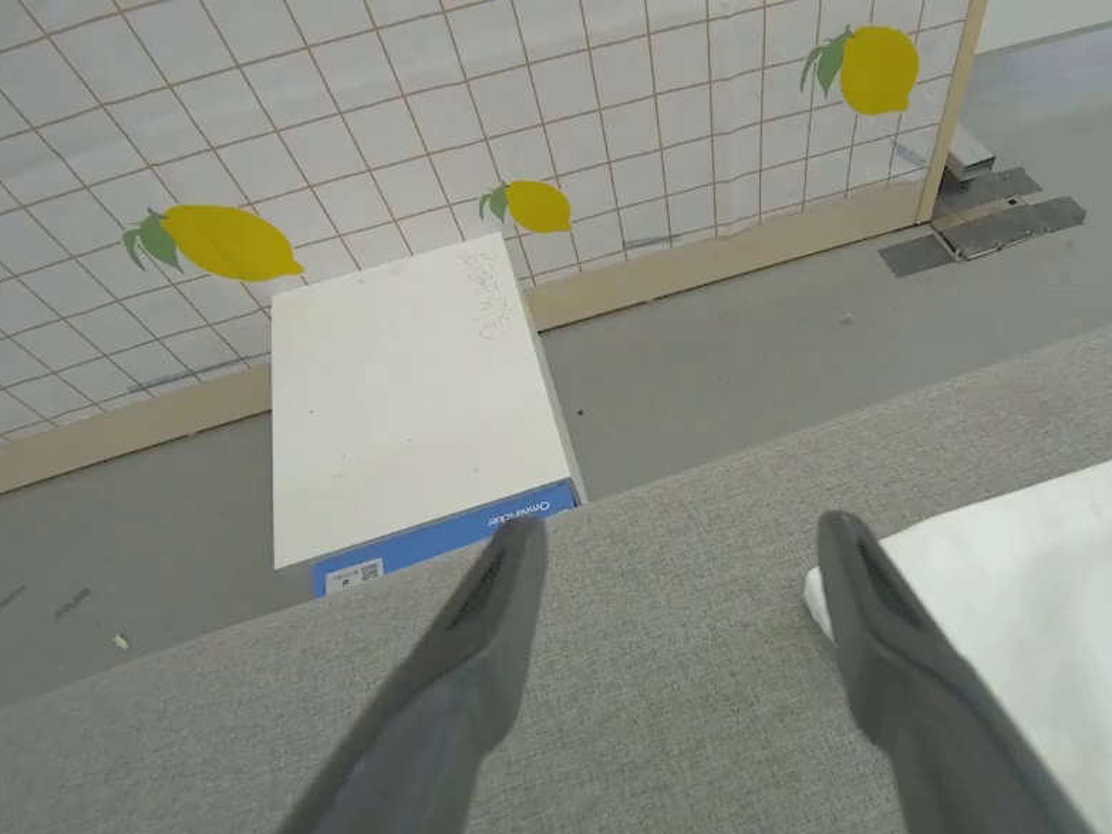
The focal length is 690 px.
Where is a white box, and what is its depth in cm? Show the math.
Position in the image: (424, 452)
Edge pixels: (273, 453), (546, 368)
Size in pixels = sqrt((546 - 273)**2 + (453 - 368)**2) = 286 px
Physical size ~ 22.8 cm
Depth = focal length * physical size / size in pixels = 690 * 22.8 / 286 = 55.0 cm
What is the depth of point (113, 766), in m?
0.21
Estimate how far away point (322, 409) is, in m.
0.57
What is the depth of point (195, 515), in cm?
70.5
